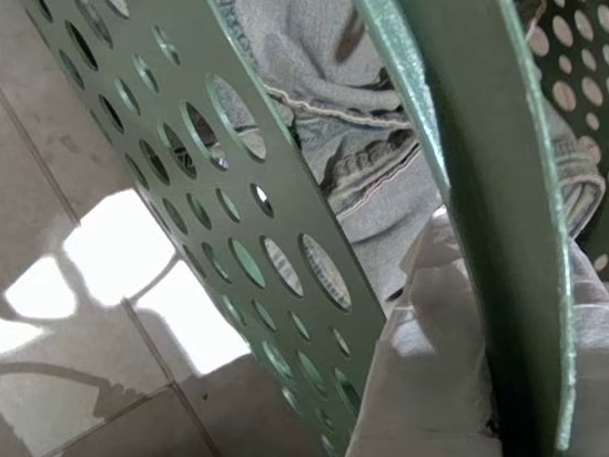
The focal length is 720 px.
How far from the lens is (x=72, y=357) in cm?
45.6

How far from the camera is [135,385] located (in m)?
0.472

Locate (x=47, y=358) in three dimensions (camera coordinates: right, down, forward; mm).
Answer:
(-146, 76, 451)

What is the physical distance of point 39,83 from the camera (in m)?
0.420

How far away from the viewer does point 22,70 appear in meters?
0.416

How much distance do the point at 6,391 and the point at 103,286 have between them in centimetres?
7.8

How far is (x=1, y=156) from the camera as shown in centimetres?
43.3

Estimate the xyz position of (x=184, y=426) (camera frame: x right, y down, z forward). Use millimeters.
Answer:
(-75, 129, 487)

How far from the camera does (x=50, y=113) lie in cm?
42.5

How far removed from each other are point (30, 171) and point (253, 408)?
0.667ft

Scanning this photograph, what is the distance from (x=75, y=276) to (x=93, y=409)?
0.082 m

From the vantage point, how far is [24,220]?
0.441 metres

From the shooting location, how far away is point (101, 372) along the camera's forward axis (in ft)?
1.519

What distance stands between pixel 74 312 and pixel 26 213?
0.205ft

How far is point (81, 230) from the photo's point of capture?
1.482 feet

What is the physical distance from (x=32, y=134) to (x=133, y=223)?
0.072 meters

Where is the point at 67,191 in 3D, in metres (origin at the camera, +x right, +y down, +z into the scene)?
(-0.131, -0.020, 0.444)
